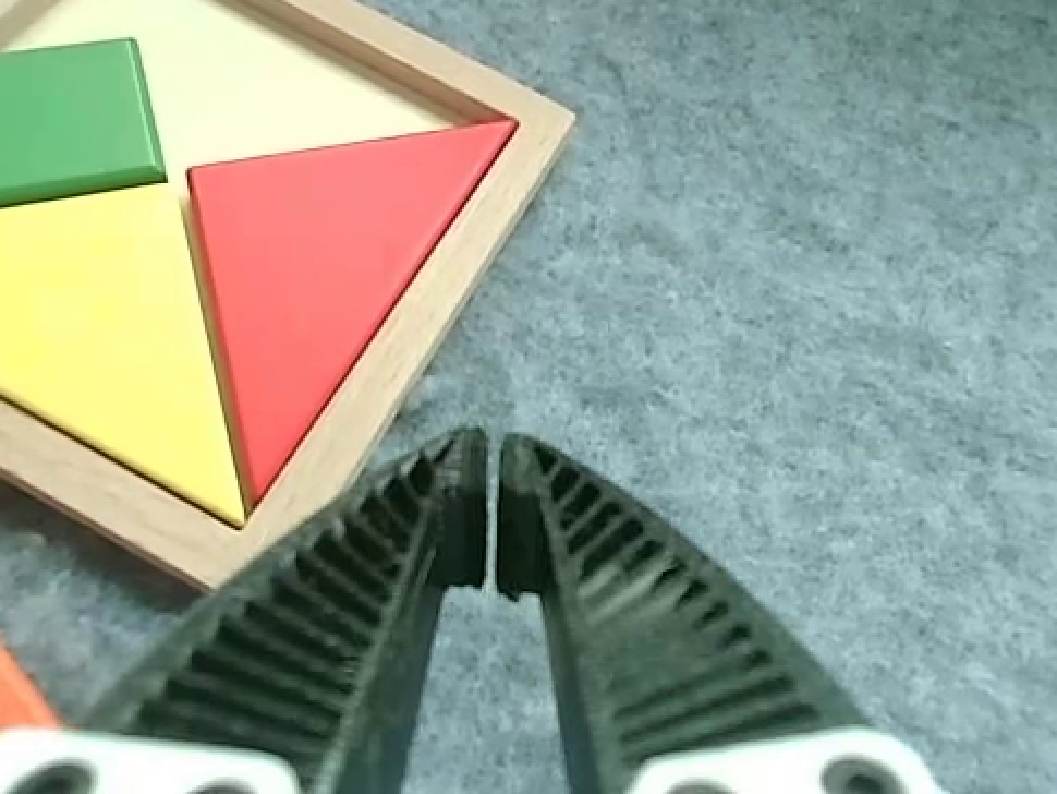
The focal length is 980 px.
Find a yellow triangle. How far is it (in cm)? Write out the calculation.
Pixel: (59, 304)
Edges: (21, 404), (140, 189)
Apparent span = √((140 - 21)² + (404 - 189)²) = 246 px
Actual span ≈ 4.5 cm
Distance = focal length × actual span / apparent span = 980 × 4.5 / 246 = 17.9 cm
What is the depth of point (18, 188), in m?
0.18
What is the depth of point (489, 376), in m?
0.19
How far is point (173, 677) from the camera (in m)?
0.08
